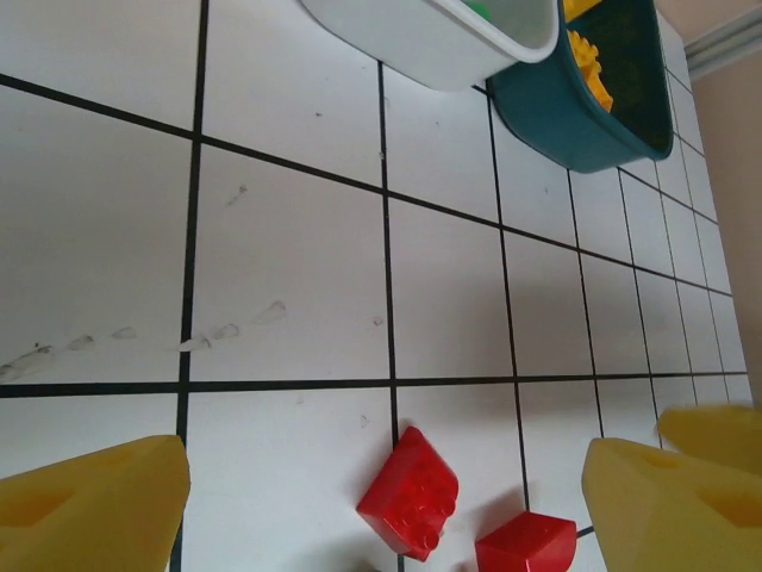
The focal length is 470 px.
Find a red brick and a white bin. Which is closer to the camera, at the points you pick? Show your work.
Red brick: at (411, 493), depth ≈ 20.2 cm
White bin: at (441, 36), depth ≈ 23.5 cm
Comparison: 20.2 < 23.5
Answer: red brick
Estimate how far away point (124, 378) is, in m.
0.159
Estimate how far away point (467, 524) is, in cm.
24.4
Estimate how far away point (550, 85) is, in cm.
29.5
